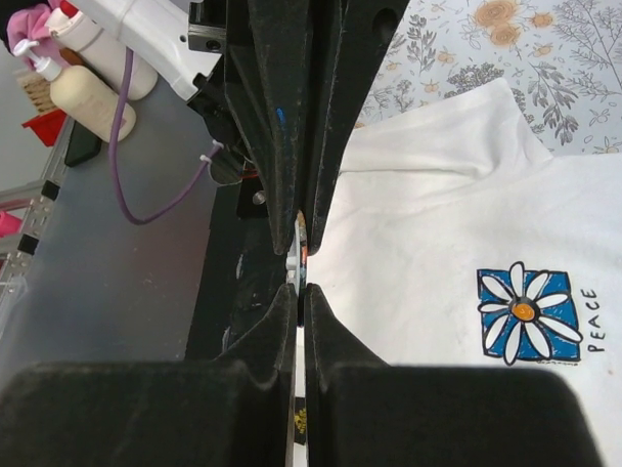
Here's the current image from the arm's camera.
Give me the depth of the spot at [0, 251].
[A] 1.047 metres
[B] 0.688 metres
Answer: B
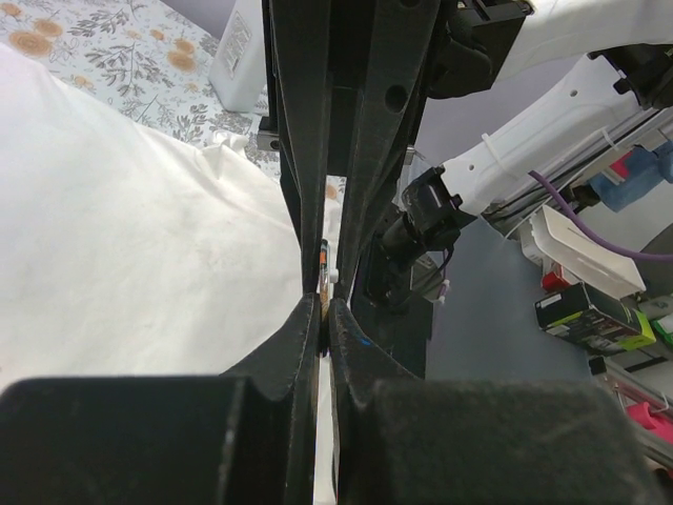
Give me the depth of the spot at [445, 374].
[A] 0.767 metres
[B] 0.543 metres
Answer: B
